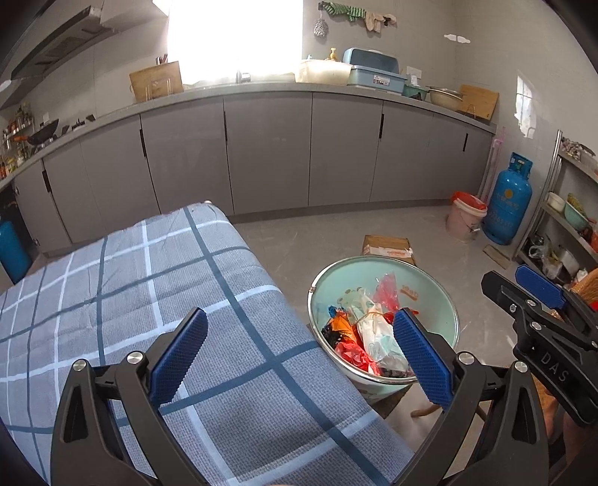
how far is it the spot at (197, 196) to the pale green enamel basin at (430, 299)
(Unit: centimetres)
Approx. 115 cm.
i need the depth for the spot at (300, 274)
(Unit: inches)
Approx. 41 in.
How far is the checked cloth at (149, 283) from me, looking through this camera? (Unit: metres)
Approx. 0.30 m.
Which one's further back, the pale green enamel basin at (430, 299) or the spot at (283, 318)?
The pale green enamel basin at (430, 299).
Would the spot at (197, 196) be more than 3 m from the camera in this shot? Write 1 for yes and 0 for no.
0
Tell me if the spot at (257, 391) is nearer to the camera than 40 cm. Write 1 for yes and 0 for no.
1
